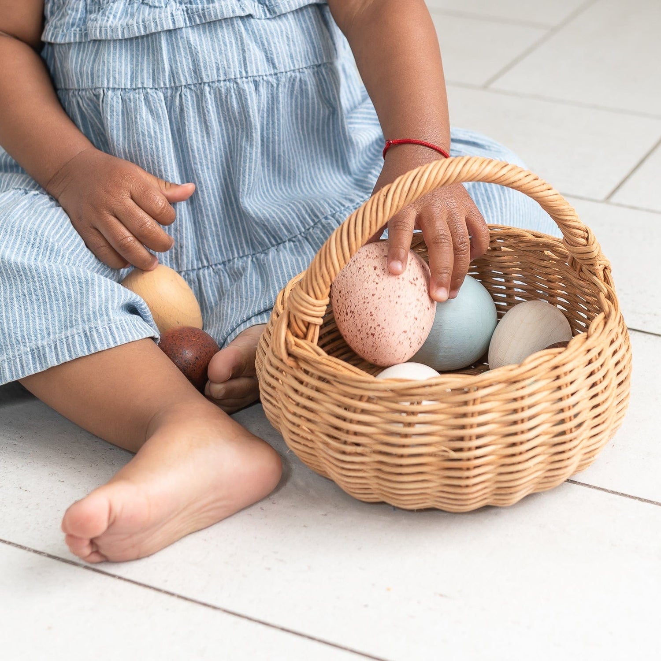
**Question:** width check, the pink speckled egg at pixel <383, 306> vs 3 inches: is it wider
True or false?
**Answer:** false

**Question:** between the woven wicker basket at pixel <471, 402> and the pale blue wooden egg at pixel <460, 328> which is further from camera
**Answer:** the pale blue wooden egg

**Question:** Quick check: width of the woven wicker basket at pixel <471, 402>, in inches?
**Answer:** 7.3 inches

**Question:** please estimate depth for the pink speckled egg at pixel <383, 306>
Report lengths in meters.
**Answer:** 0.686 meters

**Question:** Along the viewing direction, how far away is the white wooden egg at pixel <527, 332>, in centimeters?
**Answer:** 71.8 centimeters

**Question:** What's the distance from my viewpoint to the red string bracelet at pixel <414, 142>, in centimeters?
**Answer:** 73.7 centimeters

